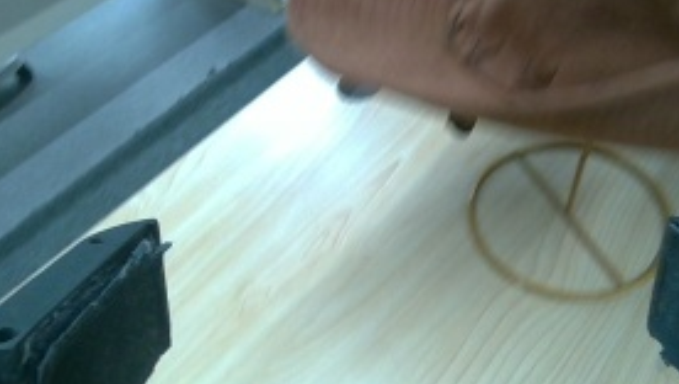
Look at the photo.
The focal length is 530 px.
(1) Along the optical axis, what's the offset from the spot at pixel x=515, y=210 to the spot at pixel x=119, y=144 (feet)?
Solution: It's 3.3 ft farther away.
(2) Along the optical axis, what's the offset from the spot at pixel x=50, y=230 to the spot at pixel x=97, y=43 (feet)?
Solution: It's 1.4 ft farther away.
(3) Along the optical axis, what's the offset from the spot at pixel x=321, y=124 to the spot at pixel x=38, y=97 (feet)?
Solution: It's 3.6 ft farther away.
